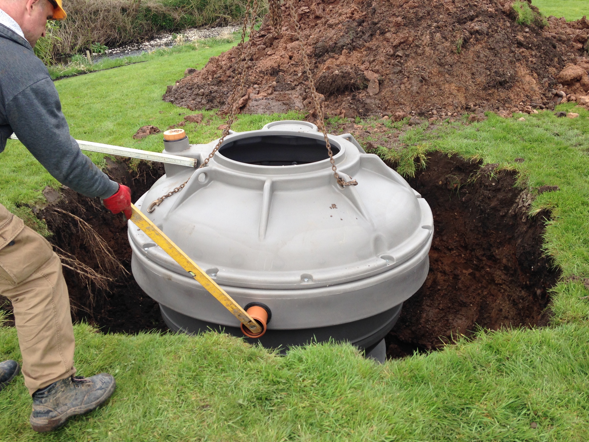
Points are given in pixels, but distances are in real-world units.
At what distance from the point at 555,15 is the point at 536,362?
11724mm

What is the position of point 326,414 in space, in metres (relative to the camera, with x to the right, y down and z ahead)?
(0.15, 0.91, 2.02)

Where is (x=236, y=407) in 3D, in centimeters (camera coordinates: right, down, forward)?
(-28, 90, 205)

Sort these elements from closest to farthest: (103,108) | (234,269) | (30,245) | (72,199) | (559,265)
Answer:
(30,245), (234,269), (559,265), (72,199), (103,108)

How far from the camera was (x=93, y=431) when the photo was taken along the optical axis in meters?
1.97

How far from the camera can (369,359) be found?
2.40m

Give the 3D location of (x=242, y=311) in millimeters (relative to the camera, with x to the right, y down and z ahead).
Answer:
(-288, 497, 2348)

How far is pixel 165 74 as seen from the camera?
842 cm

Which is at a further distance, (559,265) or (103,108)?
(103,108)

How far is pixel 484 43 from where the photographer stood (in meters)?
6.33

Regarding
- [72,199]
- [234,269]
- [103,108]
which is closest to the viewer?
[234,269]

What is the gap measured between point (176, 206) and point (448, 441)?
1997 millimetres

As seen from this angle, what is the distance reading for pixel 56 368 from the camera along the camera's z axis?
1.98 m

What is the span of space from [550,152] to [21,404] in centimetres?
508

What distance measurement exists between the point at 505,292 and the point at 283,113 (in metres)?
3.67

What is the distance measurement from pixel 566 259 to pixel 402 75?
375 cm

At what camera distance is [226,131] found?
2751mm

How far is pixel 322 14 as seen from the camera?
7.47 meters

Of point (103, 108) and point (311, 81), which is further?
point (103, 108)

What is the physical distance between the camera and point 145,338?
2564 millimetres

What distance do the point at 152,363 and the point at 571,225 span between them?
3302mm

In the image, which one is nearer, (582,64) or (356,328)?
(356,328)

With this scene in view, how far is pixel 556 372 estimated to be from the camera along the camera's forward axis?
225 centimetres
